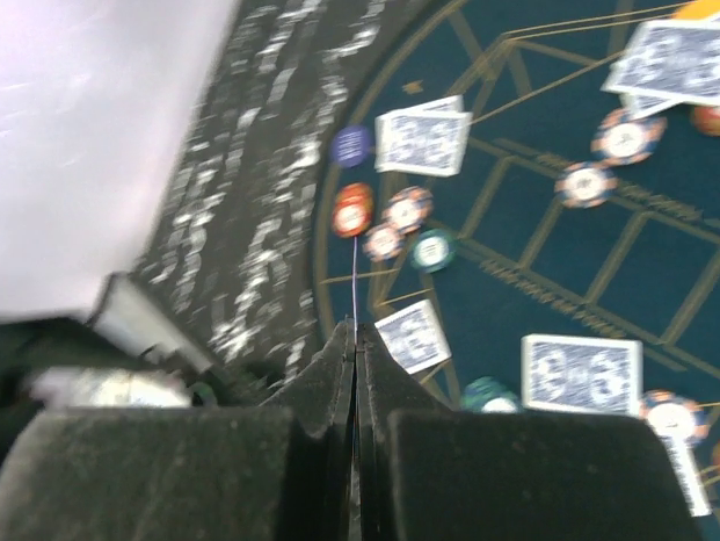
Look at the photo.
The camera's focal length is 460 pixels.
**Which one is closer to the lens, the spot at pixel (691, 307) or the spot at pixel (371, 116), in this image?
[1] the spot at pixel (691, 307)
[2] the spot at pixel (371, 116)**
1

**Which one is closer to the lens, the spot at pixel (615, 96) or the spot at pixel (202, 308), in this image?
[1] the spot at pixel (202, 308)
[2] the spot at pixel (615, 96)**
2

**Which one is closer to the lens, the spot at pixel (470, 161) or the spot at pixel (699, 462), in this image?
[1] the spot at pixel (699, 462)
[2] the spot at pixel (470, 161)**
1

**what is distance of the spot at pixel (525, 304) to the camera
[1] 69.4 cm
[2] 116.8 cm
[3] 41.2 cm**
3

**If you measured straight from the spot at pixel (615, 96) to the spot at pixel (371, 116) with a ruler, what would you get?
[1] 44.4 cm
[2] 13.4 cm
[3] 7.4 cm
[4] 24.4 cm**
4

